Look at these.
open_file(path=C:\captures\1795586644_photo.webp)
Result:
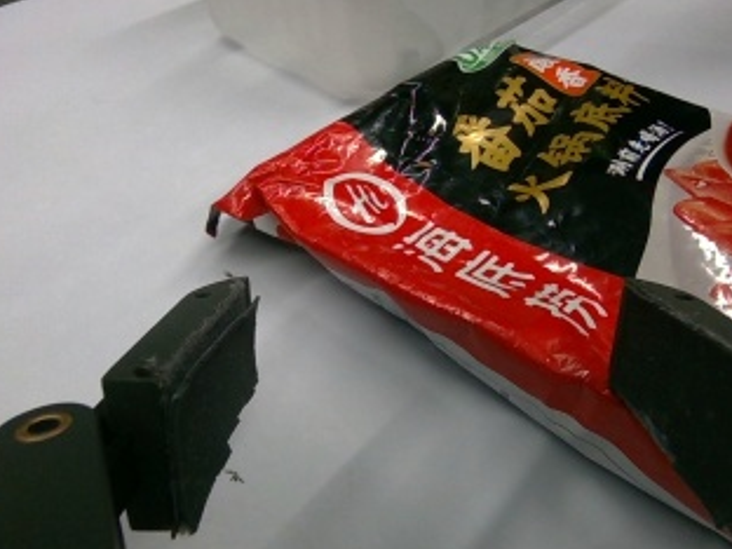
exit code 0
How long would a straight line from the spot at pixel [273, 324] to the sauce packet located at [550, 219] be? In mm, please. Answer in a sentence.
The direct distance between the spot at pixel [273, 324] and the sauce packet located at [550, 219] works out to 90 millimeters.
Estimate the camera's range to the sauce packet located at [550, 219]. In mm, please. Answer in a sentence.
The sauce packet located at [550, 219] sits 148 millimeters from the camera.
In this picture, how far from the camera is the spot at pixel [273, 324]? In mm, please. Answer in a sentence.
Seen from the camera, the spot at pixel [273, 324] lies at a depth of 160 millimeters.
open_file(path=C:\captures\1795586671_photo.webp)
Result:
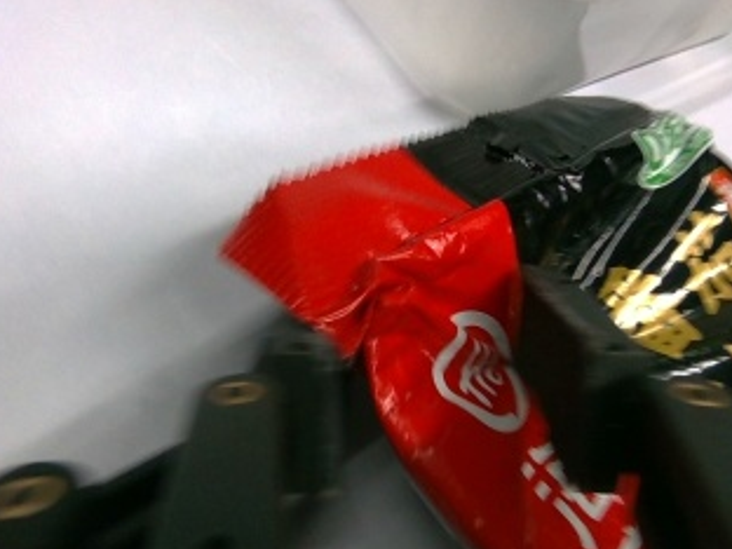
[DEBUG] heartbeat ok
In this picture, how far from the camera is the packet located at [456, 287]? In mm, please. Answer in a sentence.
From the lens, the packet located at [456, 287] is about 82 millimeters away.
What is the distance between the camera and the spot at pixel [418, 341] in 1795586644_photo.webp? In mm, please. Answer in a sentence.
The distance from the camera to the spot at pixel [418, 341] in 1795586644_photo.webp comes out to 152 millimeters.
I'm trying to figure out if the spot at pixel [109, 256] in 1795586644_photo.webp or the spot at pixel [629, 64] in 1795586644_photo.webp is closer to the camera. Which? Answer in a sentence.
In the depth comparison of the spot at pixel [109, 256] in 1795586644_photo.webp and the spot at pixel [629, 64] in 1795586644_photo.webp, the closer one is the spot at pixel [109, 256] in 1795586644_photo.webp.
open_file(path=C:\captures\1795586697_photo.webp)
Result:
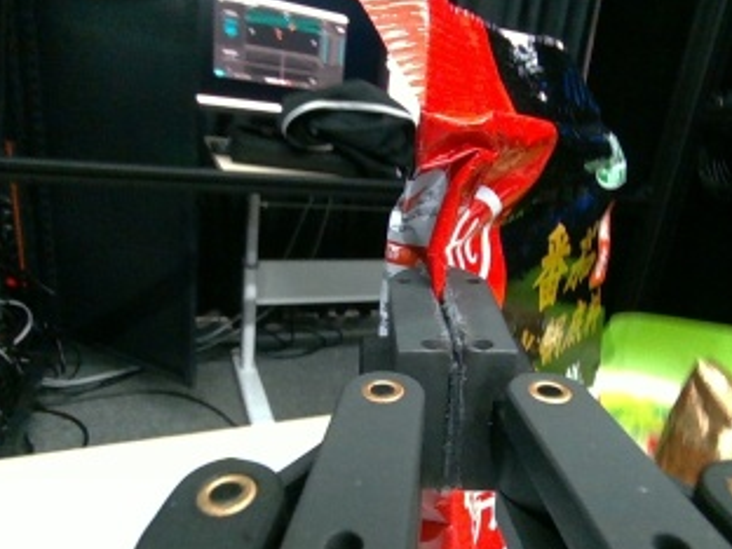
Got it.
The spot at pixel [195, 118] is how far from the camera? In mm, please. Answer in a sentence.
The range from the camera to the spot at pixel [195, 118] is 1225 millimeters.
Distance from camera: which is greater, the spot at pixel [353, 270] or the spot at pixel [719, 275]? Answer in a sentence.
Depth comparison of the spot at pixel [353, 270] and the spot at pixel [719, 275]: the farther is the spot at pixel [353, 270].
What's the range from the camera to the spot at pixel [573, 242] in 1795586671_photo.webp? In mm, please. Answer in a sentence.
The camera is separated from the spot at pixel [573, 242] in 1795586671_photo.webp by 109 millimeters.
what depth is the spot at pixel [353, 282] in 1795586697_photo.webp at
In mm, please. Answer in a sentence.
The distance from the camera to the spot at pixel [353, 282] in 1795586697_photo.webp comes out to 1795 millimeters.
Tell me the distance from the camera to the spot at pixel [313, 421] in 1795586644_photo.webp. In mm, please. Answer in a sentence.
The spot at pixel [313, 421] in 1795586644_photo.webp appears at a camera distance of 138 millimeters.
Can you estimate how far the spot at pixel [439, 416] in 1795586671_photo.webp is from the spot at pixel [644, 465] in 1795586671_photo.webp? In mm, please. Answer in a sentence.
The 3D distance between the spot at pixel [644, 465] in 1795586671_photo.webp and the spot at pixel [439, 416] in 1795586671_photo.webp comes to 29 millimeters.
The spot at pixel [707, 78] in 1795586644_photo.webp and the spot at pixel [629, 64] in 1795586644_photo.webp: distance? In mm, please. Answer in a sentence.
The actual distance between the spot at pixel [707, 78] in 1795586644_photo.webp and the spot at pixel [629, 64] in 1795586644_photo.webp is close to 36 millimeters.
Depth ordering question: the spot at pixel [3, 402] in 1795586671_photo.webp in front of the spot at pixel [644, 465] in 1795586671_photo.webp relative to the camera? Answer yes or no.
No
